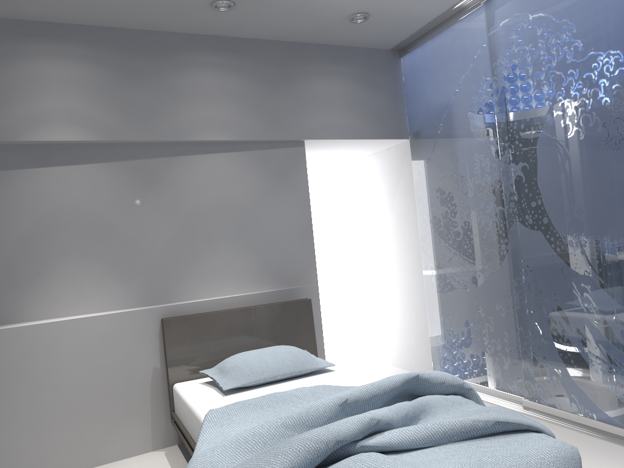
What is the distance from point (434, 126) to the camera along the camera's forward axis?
4167 millimetres

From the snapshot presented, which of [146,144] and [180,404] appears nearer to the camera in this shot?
[180,404]

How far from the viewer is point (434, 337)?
4.38 meters

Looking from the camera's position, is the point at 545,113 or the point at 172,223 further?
the point at 172,223

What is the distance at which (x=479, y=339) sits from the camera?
3888mm

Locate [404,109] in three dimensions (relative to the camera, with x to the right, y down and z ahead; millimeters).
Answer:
(775, -1039, 4505)

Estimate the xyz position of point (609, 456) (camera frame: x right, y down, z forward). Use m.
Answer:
(1.49, 1.12, 2.71)

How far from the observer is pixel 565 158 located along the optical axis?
3060 mm

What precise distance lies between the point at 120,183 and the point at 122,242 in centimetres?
39

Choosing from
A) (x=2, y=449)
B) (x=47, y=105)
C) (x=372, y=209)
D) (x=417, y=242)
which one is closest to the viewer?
(x=2, y=449)

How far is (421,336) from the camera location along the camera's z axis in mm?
4589

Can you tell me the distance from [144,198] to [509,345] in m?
2.64

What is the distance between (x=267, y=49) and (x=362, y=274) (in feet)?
8.00

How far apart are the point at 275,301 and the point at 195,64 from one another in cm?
176

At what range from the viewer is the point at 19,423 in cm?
306

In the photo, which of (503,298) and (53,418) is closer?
(53,418)

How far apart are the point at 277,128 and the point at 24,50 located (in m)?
1.69

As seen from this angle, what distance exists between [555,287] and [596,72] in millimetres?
1221

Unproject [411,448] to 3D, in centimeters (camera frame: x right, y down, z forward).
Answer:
(34, 75, 188)

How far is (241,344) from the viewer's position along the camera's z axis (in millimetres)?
3603

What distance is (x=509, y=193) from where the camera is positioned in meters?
3.48

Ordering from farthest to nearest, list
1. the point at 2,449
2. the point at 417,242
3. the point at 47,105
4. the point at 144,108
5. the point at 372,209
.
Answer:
the point at 372,209 > the point at 417,242 > the point at 144,108 > the point at 47,105 > the point at 2,449

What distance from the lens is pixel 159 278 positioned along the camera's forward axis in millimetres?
3639
